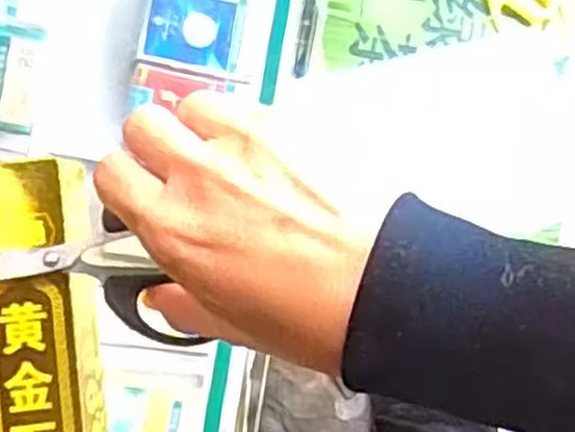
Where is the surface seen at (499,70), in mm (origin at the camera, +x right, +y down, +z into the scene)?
(161, -110, 616)

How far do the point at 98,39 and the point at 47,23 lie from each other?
3.4 centimetres

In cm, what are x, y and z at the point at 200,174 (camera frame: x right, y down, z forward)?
(-2.9, -1.4, 27.6)

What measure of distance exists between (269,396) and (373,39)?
29.26 inches

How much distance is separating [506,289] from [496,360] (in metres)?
0.021

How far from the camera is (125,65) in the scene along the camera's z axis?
55.1cm

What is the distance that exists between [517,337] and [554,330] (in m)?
0.011

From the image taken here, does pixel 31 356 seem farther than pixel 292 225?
Yes

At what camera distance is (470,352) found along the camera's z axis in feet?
0.777

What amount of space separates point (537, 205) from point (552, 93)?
86 millimetres

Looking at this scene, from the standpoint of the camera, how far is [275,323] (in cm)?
26.5

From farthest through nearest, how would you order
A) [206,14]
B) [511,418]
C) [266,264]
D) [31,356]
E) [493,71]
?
[493,71], [206,14], [31,356], [266,264], [511,418]

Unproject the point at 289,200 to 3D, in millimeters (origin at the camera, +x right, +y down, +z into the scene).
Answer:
(1, -5, 266)

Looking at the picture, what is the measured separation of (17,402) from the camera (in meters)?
0.336

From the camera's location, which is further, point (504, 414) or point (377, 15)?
point (377, 15)

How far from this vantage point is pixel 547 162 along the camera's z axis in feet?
2.039

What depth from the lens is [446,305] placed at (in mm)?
241

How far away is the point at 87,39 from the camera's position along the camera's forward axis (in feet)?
1.764

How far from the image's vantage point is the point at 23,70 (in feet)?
1.687

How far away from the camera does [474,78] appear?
2.019 ft

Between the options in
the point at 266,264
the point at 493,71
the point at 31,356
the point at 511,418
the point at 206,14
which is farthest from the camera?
the point at 493,71

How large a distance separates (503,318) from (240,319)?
8.5 centimetres

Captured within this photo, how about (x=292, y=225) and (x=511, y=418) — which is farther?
(x=292, y=225)
